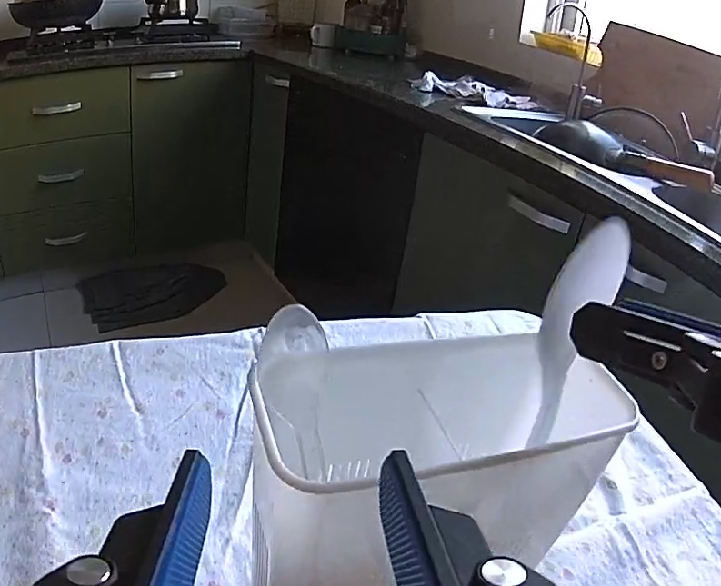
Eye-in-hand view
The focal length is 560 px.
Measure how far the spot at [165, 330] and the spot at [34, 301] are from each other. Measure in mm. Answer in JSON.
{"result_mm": 502}
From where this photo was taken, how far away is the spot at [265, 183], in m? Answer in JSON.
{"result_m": 1.786}
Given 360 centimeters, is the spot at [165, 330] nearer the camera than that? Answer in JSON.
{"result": true}
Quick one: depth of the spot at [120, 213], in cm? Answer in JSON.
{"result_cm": 172.1}
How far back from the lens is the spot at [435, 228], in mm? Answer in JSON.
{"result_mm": 1091}
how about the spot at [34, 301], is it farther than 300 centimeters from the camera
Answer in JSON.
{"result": false}
